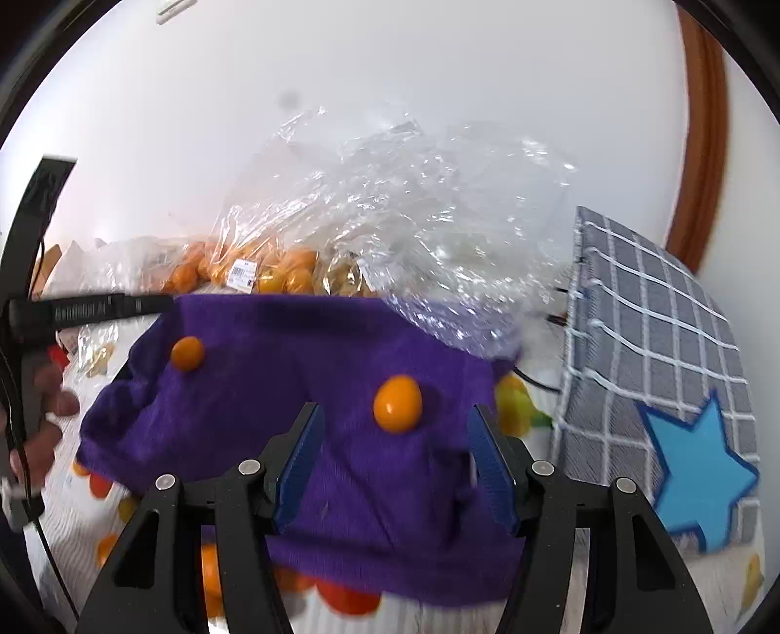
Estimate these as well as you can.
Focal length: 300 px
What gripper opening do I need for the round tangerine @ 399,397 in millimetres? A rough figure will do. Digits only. 32
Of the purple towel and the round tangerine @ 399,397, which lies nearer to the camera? purple towel
